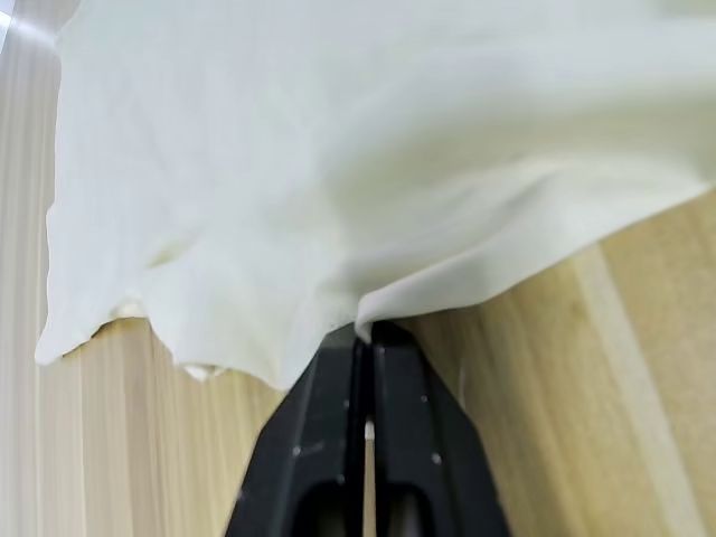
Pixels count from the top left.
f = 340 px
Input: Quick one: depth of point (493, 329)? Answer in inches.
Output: About 3.3 inches.
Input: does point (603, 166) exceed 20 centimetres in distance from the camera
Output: Nope.
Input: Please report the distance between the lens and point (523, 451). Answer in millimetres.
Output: About 84 millimetres.
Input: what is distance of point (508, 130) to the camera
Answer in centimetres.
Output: About 8.1 centimetres.
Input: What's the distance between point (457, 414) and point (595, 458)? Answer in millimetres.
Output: About 41 millimetres.
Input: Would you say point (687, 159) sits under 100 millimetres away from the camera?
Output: Yep.
